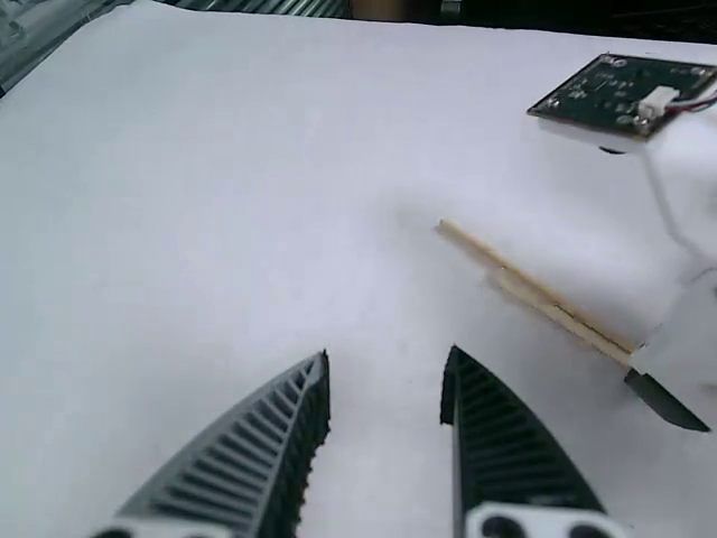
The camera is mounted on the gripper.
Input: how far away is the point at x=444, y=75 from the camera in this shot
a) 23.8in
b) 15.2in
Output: b
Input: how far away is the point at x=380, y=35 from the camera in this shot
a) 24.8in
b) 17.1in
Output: b
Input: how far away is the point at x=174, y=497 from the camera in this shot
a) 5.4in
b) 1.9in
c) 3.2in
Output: c
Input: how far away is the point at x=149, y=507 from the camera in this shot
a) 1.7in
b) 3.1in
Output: b
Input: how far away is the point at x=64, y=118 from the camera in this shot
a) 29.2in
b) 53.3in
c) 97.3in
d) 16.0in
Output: d
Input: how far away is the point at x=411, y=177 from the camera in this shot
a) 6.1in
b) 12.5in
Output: b
